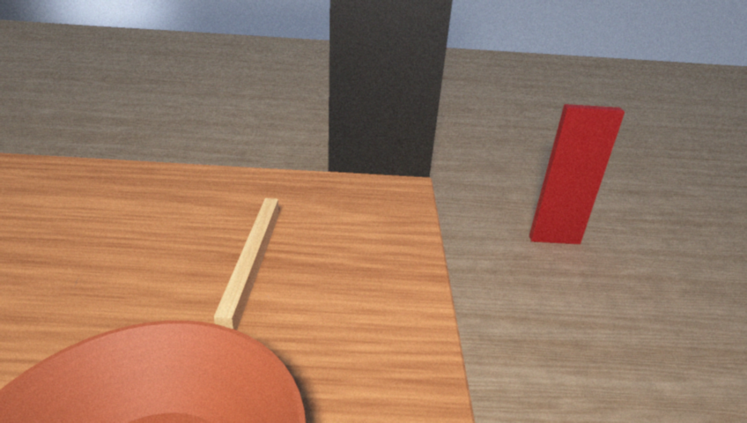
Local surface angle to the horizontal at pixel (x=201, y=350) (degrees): 50
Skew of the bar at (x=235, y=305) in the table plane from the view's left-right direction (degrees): 88
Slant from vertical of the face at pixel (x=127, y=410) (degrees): 40
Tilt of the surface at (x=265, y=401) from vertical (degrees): 40
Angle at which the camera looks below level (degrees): 32
